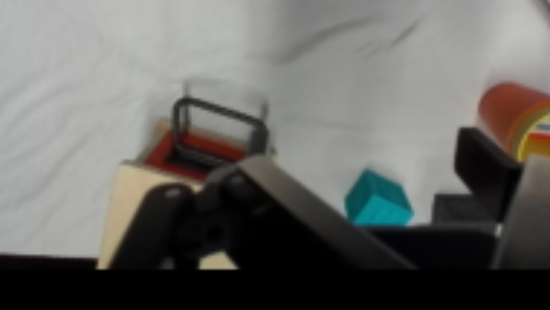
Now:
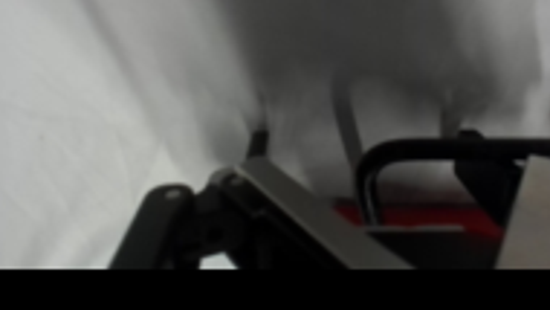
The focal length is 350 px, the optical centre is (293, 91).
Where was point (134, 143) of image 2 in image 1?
[105, 44]
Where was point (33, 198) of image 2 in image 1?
[42, 54]
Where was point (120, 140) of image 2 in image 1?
[100, 41]
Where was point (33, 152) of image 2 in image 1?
[57, 32]
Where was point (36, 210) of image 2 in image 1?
[39, 61]
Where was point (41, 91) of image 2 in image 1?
[77, 8]
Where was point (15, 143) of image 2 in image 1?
[51, 26]
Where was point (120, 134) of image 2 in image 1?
[101, 38]
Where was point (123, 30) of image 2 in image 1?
out of view
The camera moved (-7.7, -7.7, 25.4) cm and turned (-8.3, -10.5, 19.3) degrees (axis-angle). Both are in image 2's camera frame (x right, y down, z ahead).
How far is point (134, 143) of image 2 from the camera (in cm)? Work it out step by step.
Match in image 1: (105, 44)
Lens distortion: small
With the camera's turn undone = (105, 44) rotated by (8.3, 10.5, -19.3) degrees = (165, 49)
Parallax in y = 49 - 143 = -94 px
Pixels from centre = 49 - 91 = -42 px
Depth = (focal length * move down - pixels from centre * move ahead) / parallax = (350 * (-7.7) - (-42) * 25.4) / (-94) = (-2695 - (-1066.8)) / (-94) = -1628.2 / (-94) = 17.3 cm
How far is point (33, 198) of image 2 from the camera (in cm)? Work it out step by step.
Match in image 1: (42, 54)
Lens distortion: small
With the camera's turn undone = (42, 54) rotated by (8.3, 10.5, -19.3) degrees = (120, 77)
Parallax in y = 77 - 198 = -121 px
Pixels from centre = 77 - 91 = -14 px
Depth = (focal length * move down - pixels from centre * move ahead) / parallax = (350 * (-7.7) - (-14) * 25.4) / (-121) = (-2695 - (-355.6)) / (-121) = -2339.4 / (-121) = 19.3 cm
